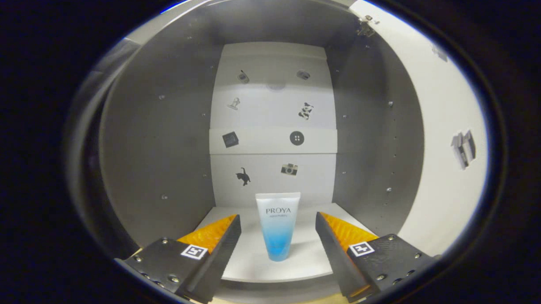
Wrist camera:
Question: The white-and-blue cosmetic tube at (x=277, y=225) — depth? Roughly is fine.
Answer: 6 inches

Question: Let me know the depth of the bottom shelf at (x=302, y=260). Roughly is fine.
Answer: 6 inches

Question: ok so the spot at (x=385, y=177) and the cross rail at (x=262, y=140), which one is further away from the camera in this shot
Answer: the cross rail at (x=262, y=140)

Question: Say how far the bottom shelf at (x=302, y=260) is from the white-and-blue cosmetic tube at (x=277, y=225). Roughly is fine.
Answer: 4 inches

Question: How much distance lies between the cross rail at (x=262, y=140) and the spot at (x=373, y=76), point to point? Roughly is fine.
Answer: 13 inches

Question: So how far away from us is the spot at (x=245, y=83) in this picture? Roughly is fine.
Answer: 15 inches

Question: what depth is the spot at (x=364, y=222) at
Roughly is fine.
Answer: 9 inches

